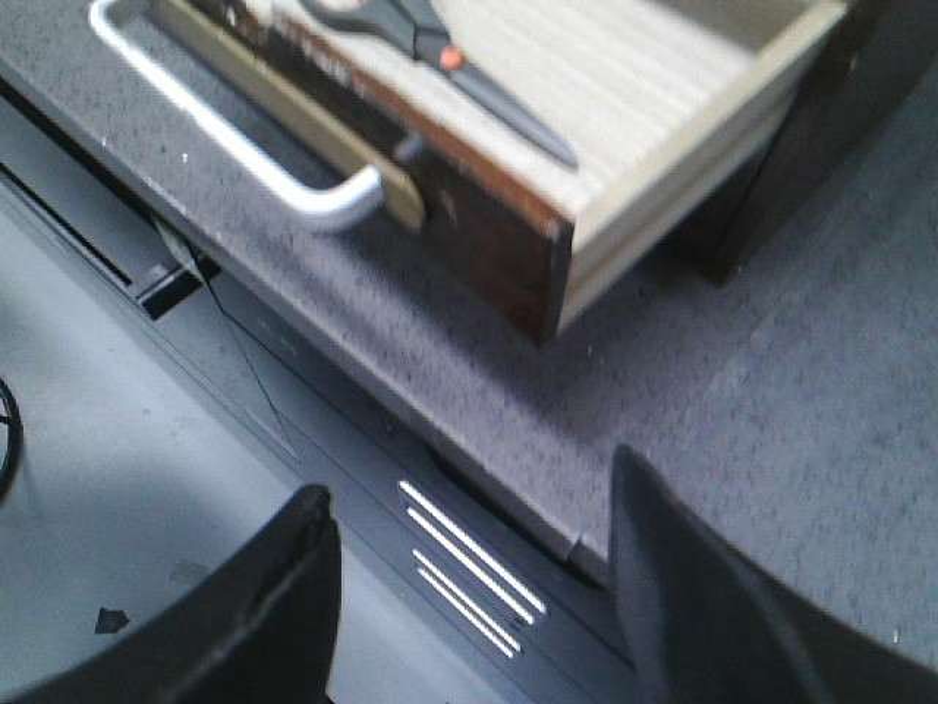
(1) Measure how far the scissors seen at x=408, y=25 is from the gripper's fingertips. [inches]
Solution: My estimate: 10.8 in.
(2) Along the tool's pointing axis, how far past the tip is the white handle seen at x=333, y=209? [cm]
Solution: 15.5 cm in the pointing direction.
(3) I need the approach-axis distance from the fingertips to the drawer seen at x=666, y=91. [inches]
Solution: 9.4 in in the pointing direction.
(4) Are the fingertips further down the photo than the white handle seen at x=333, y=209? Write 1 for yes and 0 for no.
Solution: 1.
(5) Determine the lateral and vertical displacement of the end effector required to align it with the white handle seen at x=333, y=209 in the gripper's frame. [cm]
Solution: Go 5.0 cm left and 2.3 cm up.
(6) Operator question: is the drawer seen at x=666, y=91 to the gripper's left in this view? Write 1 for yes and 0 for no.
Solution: 0
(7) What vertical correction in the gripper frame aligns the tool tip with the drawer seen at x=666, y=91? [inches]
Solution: You'd move 2.3 in up.
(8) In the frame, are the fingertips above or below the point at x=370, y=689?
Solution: In the frame, the fingertips are above the point at x=370, y=689.
